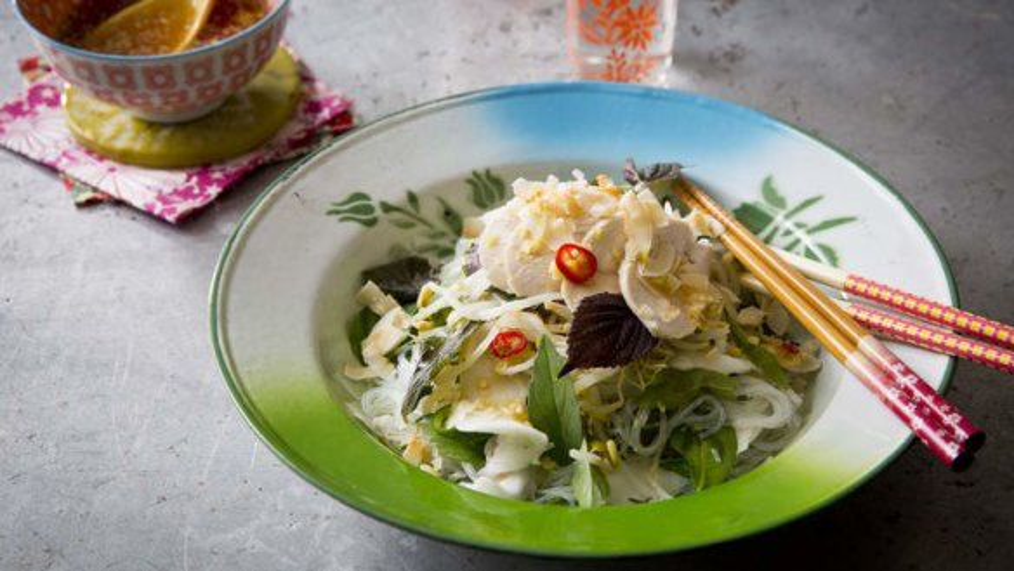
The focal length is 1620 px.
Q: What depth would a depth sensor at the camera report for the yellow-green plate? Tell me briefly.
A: Looks like 81 centimeters.
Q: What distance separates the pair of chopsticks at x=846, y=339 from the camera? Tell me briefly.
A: About 60 centimeters from the camera.
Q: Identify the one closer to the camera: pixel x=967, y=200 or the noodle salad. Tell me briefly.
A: The noodle salad, I think.
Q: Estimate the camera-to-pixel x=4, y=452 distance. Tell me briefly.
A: Roughly 67 centimeters.
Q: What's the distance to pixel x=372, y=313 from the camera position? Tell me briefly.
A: Its depth is about 68 centimeters.
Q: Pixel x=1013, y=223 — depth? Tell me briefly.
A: Close to 77 centimeters.
